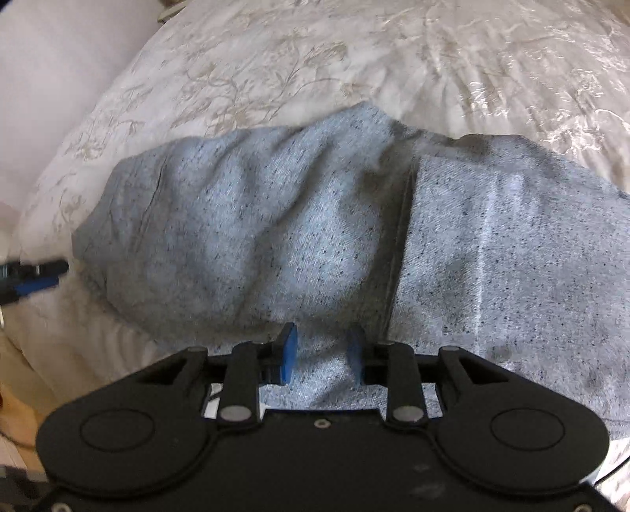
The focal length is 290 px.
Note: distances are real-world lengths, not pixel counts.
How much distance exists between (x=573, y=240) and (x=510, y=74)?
0.233m

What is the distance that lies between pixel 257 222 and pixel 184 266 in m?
0.072

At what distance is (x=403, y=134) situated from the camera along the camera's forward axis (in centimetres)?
22.3

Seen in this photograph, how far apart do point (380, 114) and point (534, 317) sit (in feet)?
0.680

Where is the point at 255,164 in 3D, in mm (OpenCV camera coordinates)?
(-58, -81, 233)

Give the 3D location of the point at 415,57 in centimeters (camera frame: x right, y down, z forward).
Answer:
(11.0, -24.8, 28.2)

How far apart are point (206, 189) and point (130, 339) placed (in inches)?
5.94

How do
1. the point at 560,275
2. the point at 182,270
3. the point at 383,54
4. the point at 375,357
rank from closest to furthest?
the point at 375,357 < the point at 560,275 < the point at 182,270 < the point at 383,54

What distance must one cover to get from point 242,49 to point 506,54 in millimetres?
405

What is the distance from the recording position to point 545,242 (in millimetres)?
154

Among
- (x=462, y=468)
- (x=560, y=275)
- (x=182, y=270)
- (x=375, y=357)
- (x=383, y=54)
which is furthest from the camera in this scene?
(x=383, y=54)

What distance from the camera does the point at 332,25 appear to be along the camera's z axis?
352mm

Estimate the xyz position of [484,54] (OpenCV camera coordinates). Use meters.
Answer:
(0.202, -0.262, 0.262)

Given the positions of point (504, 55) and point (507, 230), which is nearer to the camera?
point (507, 230)

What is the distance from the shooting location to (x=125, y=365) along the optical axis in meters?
0.202

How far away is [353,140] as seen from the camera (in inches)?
8.91

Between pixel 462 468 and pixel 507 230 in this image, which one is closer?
pixel 462 468

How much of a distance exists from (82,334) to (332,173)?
1.021ft

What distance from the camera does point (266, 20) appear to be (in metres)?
0.417

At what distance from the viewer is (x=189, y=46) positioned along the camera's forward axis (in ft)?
1.494

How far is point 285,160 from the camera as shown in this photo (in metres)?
0.228

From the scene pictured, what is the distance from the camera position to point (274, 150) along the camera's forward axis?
237 millimetres

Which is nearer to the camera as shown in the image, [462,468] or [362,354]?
[462,468]
